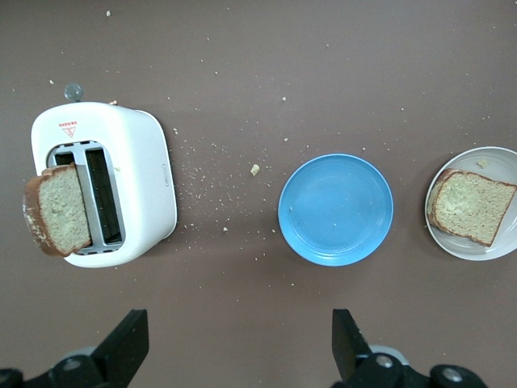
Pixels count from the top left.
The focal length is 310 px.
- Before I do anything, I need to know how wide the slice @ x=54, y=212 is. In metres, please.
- My estimate is 0.074 metres.
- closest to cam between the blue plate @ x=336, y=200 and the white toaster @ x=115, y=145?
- Going with the white toaster.
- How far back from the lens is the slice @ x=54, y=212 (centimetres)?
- I'd say 36.1 centimetres.
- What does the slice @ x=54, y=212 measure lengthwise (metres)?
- I make the slice @ x=54, y=212 about 0.105 metres.
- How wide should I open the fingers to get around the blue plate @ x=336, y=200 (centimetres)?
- That'd be about 19.6 centimetres.
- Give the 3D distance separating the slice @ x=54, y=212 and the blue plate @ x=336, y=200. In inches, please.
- Straight line: 16.5 inches.
